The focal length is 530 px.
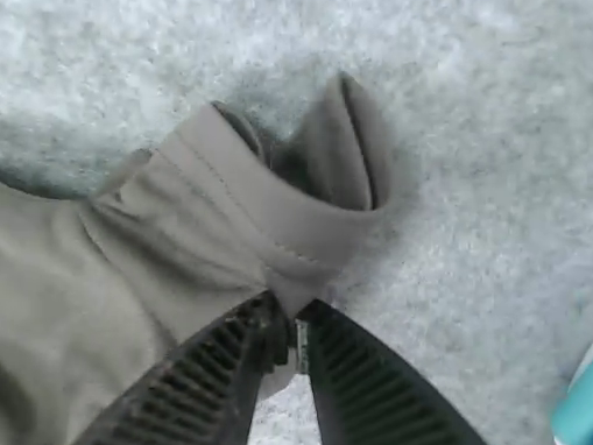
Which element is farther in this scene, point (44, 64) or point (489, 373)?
point (489, 373)

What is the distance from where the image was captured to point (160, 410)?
0.091 metres

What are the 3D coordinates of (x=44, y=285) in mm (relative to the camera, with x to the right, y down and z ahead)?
(-76, 19, 165)

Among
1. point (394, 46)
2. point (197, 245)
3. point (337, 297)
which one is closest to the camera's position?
point (394, 46)

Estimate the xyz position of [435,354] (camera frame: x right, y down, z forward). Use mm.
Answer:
(49, 47, 185)

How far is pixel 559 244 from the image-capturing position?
0.158 m

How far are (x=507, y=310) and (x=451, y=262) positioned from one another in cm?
2.8

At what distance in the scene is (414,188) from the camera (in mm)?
152

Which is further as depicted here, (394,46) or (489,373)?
(489,373)

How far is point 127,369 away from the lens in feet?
0.561

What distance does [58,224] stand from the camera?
0.160 m

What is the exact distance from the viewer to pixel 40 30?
0.139 m

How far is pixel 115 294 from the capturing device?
16.4 centimetres

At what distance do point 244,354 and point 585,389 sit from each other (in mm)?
117

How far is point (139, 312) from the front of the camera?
165 mm

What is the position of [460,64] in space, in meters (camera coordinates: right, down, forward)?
(0.041, -0.040, 0.134)

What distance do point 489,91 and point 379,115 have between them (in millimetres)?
29

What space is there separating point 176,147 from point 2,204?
5.6 centimetres

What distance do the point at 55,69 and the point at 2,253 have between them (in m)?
0.057

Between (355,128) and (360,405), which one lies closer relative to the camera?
(360,405)

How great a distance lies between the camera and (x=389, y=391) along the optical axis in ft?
0.319

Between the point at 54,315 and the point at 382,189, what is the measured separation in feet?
0.357

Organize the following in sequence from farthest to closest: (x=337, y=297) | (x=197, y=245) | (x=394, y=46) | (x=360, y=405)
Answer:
1. (x=337, y=297)
2. (x=197, y=245)
3. (x=394, y=46)
4. (x=360, y=405)
